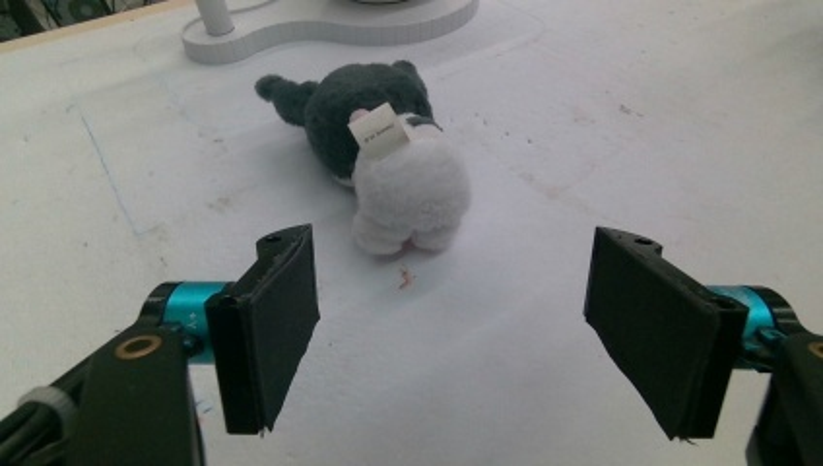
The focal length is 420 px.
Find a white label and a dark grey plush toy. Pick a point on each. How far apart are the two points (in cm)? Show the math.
White label: pixel (379, 131), depth ≈ 15.7 cm
Dark grey plush toy: pixel (315, 105), depth ≈ 19.5 cm
Gap across the image ≈ 3.9 cm
Depth gap = 19.5 - 15.7 = 3.8 cm
Total distance = sqrt(gap across the image^2 + depth gap^2) = sqrt(3.9^2 + 3.8^2) = 5.4 cm
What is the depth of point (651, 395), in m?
0.080
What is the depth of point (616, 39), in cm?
32.6
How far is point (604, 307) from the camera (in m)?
0.096
